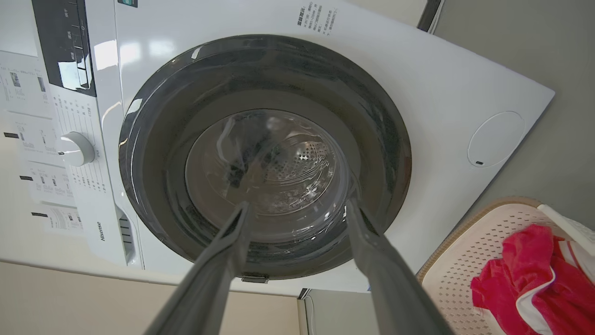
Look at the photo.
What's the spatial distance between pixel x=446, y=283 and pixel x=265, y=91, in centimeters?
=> 43.5cm
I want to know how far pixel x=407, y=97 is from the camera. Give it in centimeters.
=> 30.9cm
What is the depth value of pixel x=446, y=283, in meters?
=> 0.392m
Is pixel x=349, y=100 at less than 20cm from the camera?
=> no
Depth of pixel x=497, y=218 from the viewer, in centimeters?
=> 32.1cm
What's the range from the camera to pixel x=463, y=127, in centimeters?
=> 34.5cm
